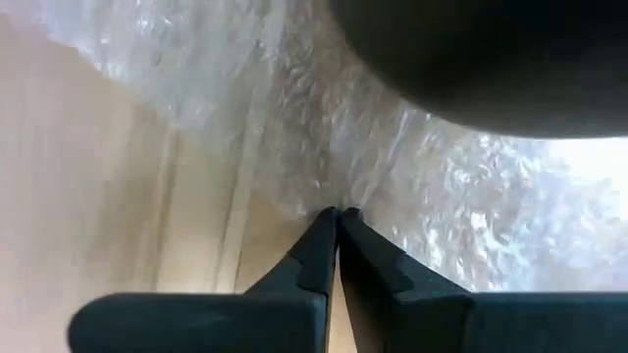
Prompt: From this vantage point, how far off is the spot at (110, 126) (mm)? Number only.
Response: 86

Prompt: Is the gap between the camera and the spot at (43, 289) smaller than 200mm?
Response: yes

Prompt: What depth would a depth sensor at the camera report for the spot at (282, 145) (mm)? Number only.
Response: 94

Prompt: What depth would a depth sensor at the camera report for the spot at (135, 284) (mm)? Number only.
Response: 95

Prompt: From the camera, how far is the spot at (52, 251) (mm)? Number only.
Response: 90

